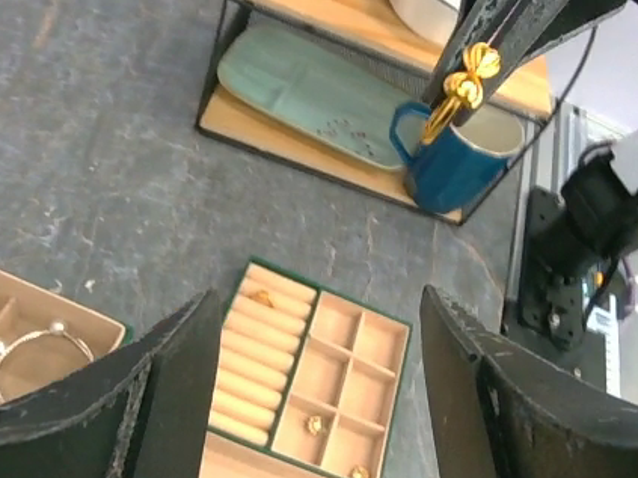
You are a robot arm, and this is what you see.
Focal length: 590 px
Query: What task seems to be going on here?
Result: Sorting jewelry into a box
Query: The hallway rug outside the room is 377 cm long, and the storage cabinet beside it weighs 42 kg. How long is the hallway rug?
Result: 377 cm
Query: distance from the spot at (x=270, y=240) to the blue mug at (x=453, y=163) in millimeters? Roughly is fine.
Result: 182 millimetres
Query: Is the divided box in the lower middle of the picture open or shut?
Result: Open
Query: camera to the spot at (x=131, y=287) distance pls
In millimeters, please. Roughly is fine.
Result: 479 millimetres
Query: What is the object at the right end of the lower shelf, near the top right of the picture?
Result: It is a blue mug with a handle.
